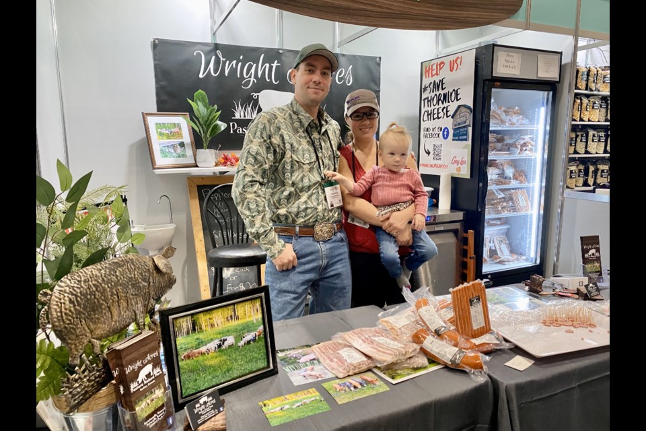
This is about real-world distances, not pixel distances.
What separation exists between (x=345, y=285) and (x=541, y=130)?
10.1 ft

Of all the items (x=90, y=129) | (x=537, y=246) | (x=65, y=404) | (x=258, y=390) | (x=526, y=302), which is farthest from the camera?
(x=537, y=246)

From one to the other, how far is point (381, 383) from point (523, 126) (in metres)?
3.59

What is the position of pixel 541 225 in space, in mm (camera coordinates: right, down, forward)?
(2151, 103, 4027)

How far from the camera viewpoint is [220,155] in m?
3.77

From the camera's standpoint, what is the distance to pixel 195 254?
392 cm

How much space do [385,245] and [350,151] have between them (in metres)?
0.51

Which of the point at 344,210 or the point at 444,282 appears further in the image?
the point at 444,282

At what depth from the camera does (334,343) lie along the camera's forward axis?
4.59 ft

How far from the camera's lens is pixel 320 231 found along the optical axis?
1.85m

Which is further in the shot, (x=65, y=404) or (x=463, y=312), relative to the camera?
(x=463, y=312)

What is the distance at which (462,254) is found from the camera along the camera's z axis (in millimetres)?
4008

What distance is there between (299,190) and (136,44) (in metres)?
2.65

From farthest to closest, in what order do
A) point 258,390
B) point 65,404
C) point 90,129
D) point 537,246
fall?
point 537,246
point 90,129
point 258,390
point 65,404

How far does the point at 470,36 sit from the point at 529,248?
2.68 m

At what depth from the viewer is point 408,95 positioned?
184 inches

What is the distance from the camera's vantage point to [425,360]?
1.28 metres

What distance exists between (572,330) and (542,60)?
3.08 meters

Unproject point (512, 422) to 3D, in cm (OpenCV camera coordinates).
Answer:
(55, 60, 119)

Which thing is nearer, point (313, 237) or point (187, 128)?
point (313, 237)

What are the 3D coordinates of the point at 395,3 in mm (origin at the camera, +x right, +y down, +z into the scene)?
(161, -472, 912)

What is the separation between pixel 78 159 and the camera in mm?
3436

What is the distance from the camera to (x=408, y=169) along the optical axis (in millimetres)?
2148
